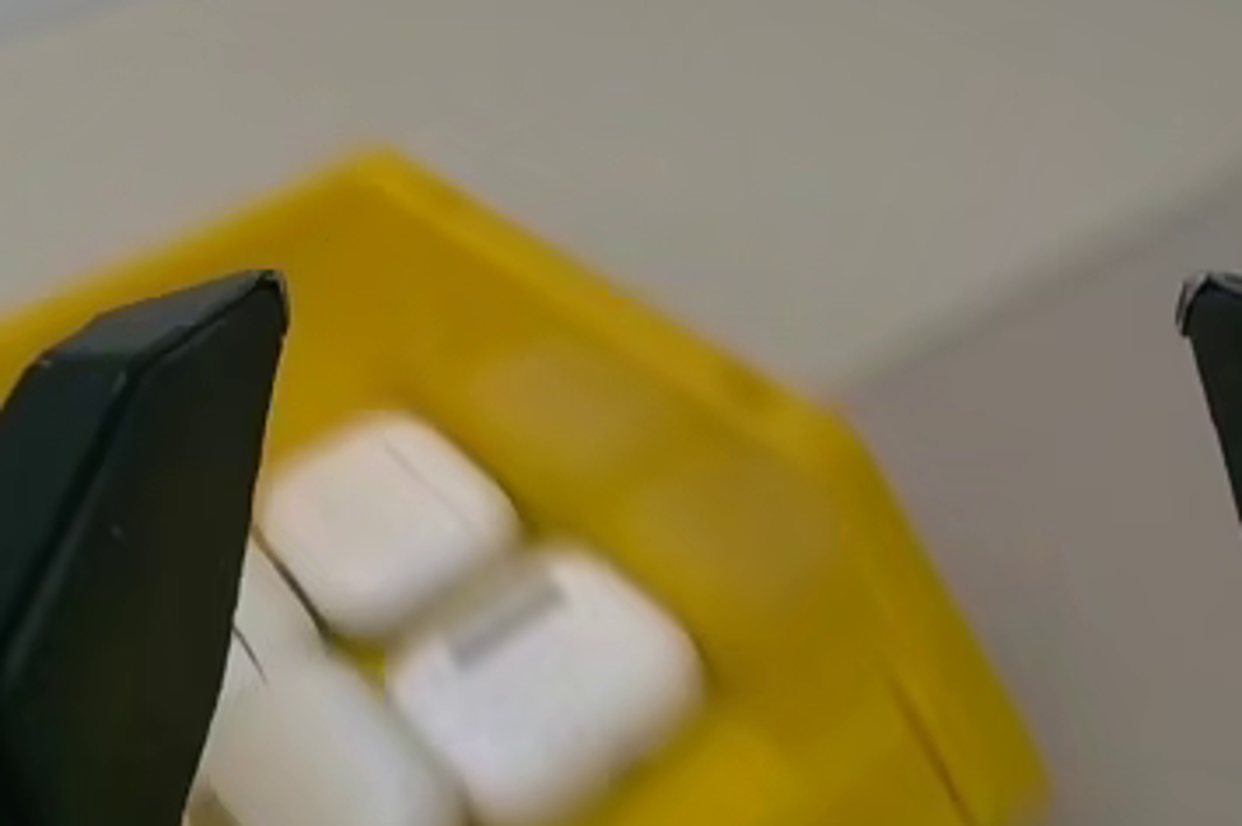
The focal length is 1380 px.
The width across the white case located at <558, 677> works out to 4.6 centimeters.
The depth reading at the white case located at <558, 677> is 24.0 centimeters.
